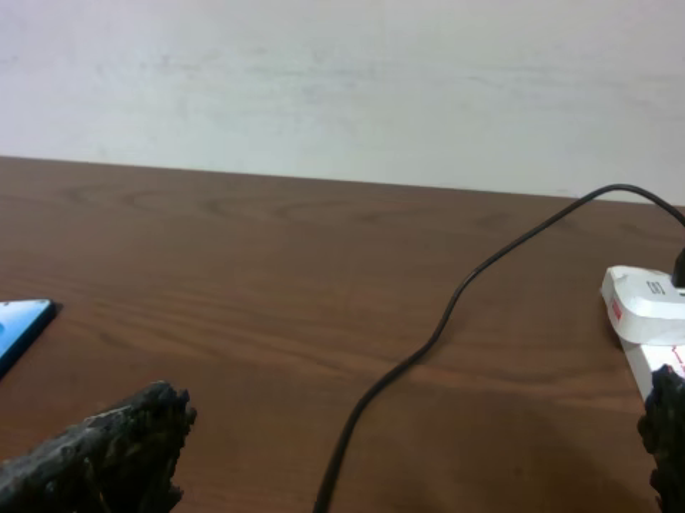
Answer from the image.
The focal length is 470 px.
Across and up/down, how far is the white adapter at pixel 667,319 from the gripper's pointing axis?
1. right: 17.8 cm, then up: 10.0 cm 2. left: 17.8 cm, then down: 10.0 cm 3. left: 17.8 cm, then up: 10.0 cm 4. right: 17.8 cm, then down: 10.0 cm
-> 4
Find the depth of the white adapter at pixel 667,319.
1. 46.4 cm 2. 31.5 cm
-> 2
